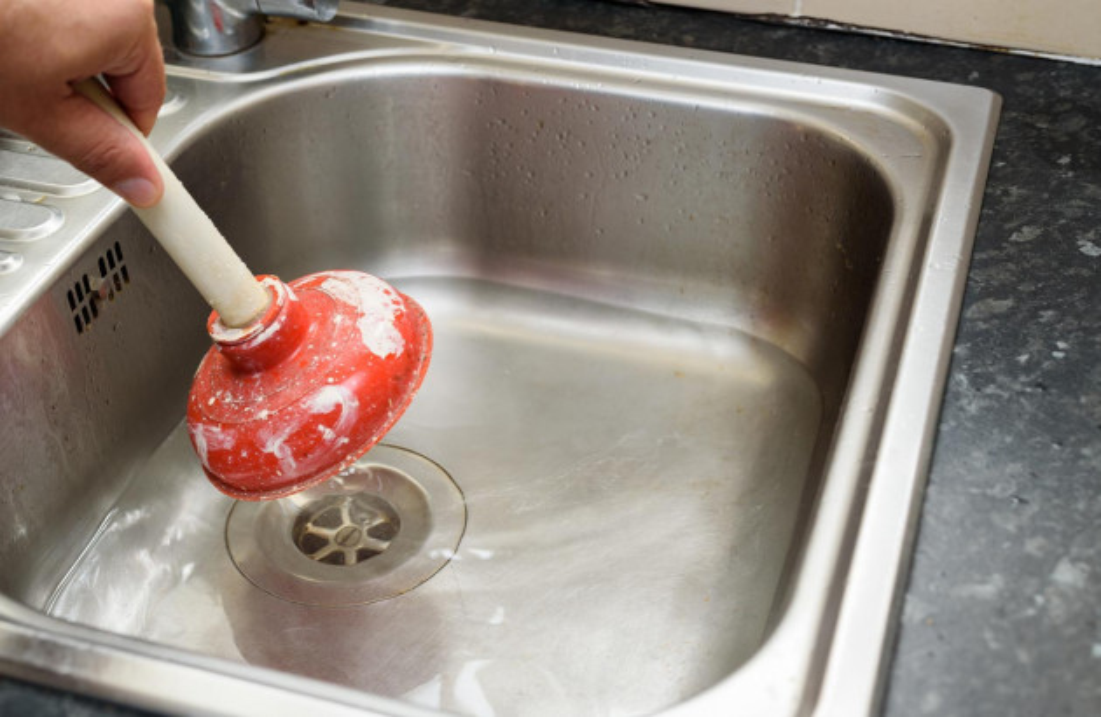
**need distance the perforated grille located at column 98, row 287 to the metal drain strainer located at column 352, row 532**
6.0 inches

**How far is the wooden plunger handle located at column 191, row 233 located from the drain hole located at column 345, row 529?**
7.9 inches

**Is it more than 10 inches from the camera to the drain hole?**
yep

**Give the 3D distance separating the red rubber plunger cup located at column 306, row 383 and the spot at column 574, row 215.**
8.8 inches

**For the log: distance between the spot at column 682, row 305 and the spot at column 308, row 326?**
9.3 inches

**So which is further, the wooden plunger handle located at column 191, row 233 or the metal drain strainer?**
the metal drain strainer

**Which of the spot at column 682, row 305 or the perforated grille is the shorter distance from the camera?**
the perforated grille

